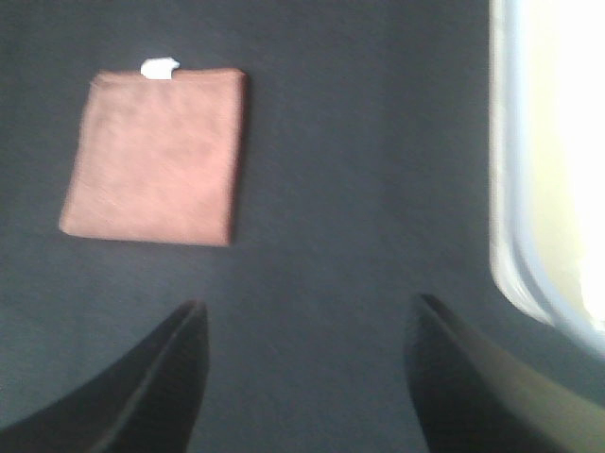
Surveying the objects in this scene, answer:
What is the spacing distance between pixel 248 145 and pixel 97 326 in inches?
8.71

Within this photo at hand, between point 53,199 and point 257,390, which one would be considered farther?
point 53,199

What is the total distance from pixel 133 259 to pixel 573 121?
41.0 centimetres

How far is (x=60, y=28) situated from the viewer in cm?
54.0

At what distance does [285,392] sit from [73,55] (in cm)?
42.3

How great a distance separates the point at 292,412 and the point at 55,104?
40.4cm

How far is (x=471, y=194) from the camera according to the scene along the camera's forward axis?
401mm

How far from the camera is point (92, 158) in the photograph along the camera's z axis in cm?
48.4

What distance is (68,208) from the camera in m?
0.480

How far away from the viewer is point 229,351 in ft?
1.363

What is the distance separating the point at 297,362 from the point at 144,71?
1.091 feet

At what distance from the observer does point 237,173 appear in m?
0.452

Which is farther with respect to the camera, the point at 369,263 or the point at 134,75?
the point at 134,75

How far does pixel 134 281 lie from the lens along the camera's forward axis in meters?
0.450

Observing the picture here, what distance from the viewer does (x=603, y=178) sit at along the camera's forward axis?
38.2 centimetres

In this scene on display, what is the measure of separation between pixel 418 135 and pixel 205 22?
255 mm

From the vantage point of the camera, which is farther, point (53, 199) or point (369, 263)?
point (53, 199)

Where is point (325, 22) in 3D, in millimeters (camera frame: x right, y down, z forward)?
(23, -186, 469)

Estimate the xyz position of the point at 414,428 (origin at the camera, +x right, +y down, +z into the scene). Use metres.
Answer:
(0.087, 0.170, 0.370)

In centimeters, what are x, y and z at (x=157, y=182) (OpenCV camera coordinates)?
(-14.1, -2.7, 46.1)

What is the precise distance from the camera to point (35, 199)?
0.495 metres
